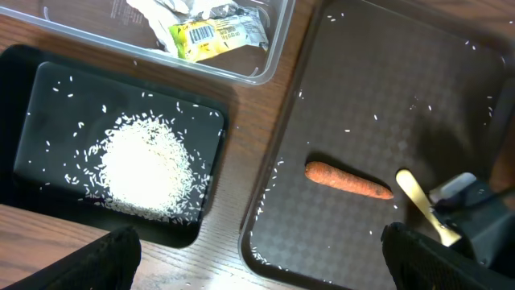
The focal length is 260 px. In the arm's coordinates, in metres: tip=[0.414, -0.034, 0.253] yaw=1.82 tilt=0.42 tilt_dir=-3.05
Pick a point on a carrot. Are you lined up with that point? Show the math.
Carrot: pixel (323, 173)
Going straight down, the gripper lands at: (245, 162)
Offset right in the picture ≈ 0.099 m
Offset up in the picture ≈ -0.011 m
Picture right, in the arm's axes = (cos(yaw), sin(yaw)) = (cos(1.82), sin(1.82)) = (-0.247, 0.969)
Picture up, in the arm's axes = (-sin(yaw), cos(yaw)) = (-0.969, -0.247)
Move = offset right · picture right + offset up · picture up = 0.099 · (-0.247, 0.969) + (-0.011) · (-0.969, -0.247) = (-0.014, 0.099) m
New position = tip + move = (0.414, -0.034) + (-0.014, 0.099) = (0.400, 0.065) m
Length of the move = √((-0.014)² + 0.099²) = 0.100 m
Lined up (within 0.02 m)? 0.100 ≥ 0.02, so no
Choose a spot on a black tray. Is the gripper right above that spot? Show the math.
Black tray: pixel (43, 113)
Going straight down, the gripper lands at: (245, 162)
Offset right in the picture ≈ -0.262 m
Offset up in the picture ≈ 0.064 m
Picture right, in the arm's axes = (cos(yaw), sin(yaw)) = (cos(1.82), sin(1.82)) = (-0.247, 0.969)
Picture up, in the arm's axes = (-sin(yaw), cos(yaw)) = (-0.969, -0.247)
Move = offset right · picture right + offset up · picture up = -0.262 · (-0.247, 0.969) + 0.064 · (-0.969, -0.247) = (0.003, -0.270) m
New position = tip + move = (0.414, -0.034) + (0.003, -0.270) = (0.417, -0.304) m
Length of the move = √(0.003² + (-0.270)²) = 0.270 m
Lined up (within 0.02 m)? 0.270 ≥ 0.02, so no
